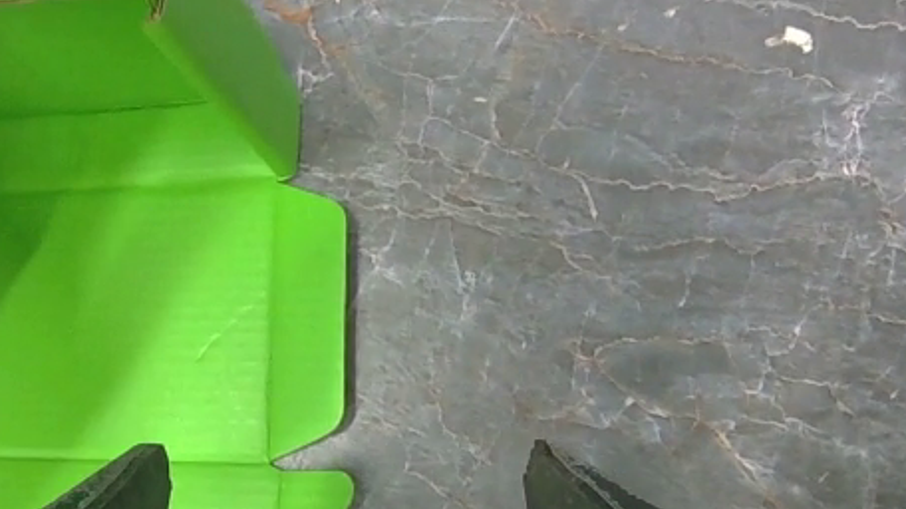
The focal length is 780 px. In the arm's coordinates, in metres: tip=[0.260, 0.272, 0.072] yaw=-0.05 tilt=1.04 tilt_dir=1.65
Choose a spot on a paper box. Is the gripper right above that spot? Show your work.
Paper box: pixel (62, 76)
Where the gripper would land: (392, 466)
Offset right in the picture ≈ -0.083 m
Offset up in the picture ≈ 0.105 m
Picture right, in the arm's axes = (cos(yaw), sin(yaw)) = (cos(-0.05), sin(-0.05)) = (0.999, -0.050)
Picture up, in the arm's axes = (-sin(yaw), cos(yaw)) = (0.050, 0.999)
Move = offset right * picture right + offset up * picture up = -0.083 * (0.999, -0.050) + 0.105 * (0.050, 0.999) = (-0.078, 0.109) m
Goal = tip + move = (0.260, 0.272) + (-0.078, 0.109) = (0.182, 0.381) m
Length of the move = sqrt((-0.078)^2 + 0.109^2) = 0.134 m
Lined up (within 0.02 m)? 0.134 >= 0.02, so no
